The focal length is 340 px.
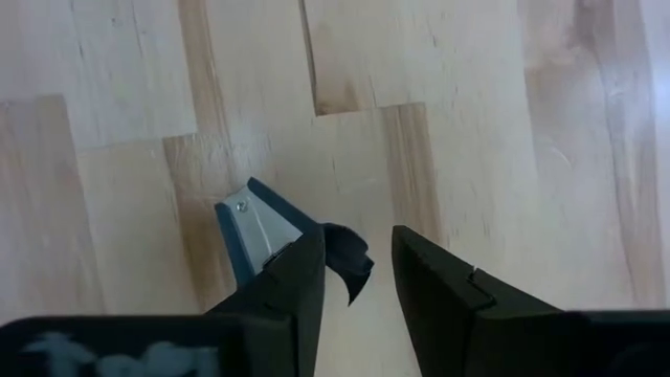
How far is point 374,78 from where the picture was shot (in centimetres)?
13.6

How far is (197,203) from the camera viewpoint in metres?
0.130

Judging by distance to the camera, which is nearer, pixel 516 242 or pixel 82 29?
pixel 82 29

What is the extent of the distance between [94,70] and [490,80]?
0.154m

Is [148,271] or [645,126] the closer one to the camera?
[148,271]

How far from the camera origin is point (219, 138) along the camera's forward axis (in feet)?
0.425

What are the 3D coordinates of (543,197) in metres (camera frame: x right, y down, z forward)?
(0.093, 0.005, 0.150)

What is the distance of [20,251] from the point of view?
12.4cm

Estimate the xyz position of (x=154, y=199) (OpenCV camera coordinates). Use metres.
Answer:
(-0.068, 0.005, 0.129)

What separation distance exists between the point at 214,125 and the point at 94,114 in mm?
43

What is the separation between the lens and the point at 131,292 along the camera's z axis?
0.130 metres

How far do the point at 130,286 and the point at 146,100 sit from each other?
0.071 meters

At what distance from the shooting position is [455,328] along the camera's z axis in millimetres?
66

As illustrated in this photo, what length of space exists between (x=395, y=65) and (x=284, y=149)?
2.18 inches

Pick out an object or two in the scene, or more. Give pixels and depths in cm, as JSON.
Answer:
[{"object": "dark staple remover", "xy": [313, 251], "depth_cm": 8.5}]

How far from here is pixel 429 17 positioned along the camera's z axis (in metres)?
0.137

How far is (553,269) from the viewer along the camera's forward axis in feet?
0.502
